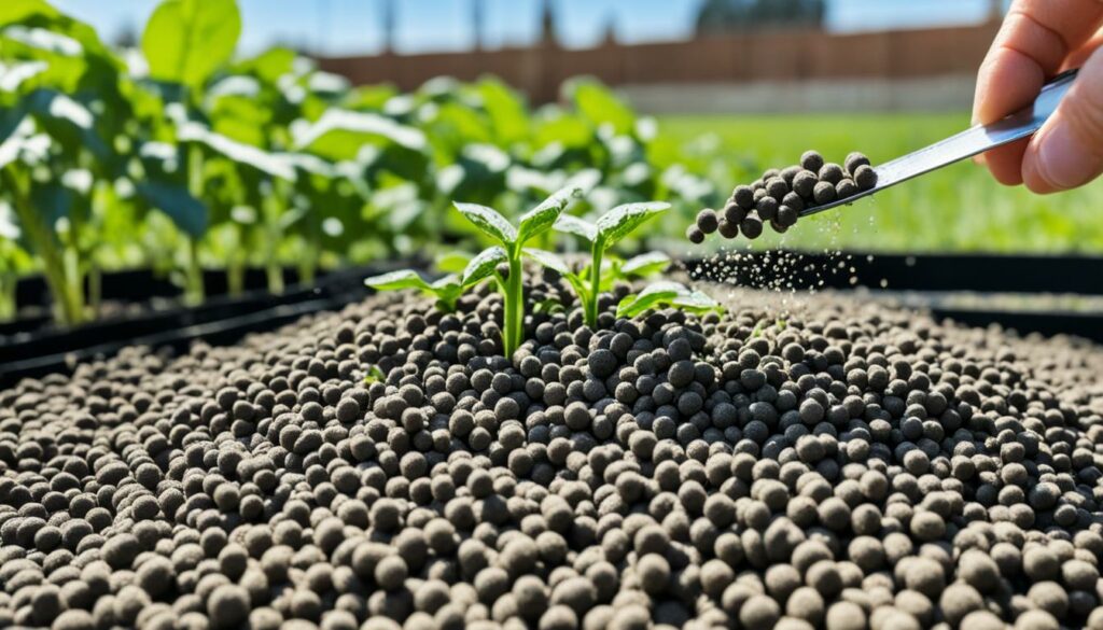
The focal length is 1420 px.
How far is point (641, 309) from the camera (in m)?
0.483
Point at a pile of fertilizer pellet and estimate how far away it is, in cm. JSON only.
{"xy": [785, 197], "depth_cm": 46.8}
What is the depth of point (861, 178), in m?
0.467
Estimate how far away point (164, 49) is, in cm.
70.2
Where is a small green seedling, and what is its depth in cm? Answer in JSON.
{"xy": [511, 253], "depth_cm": 48.1}
